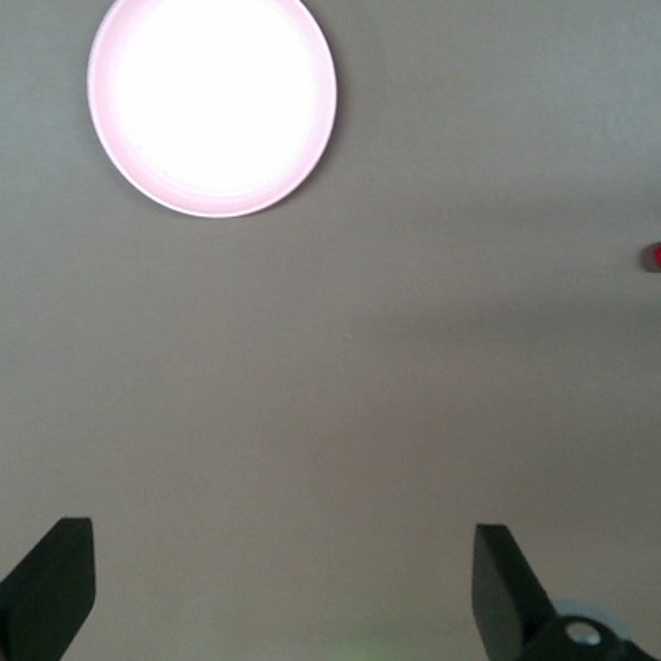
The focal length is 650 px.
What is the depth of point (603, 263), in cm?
58.8
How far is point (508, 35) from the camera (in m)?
0.536
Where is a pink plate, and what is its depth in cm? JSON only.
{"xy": [210, 89], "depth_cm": 53.6}
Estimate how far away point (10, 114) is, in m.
0.544
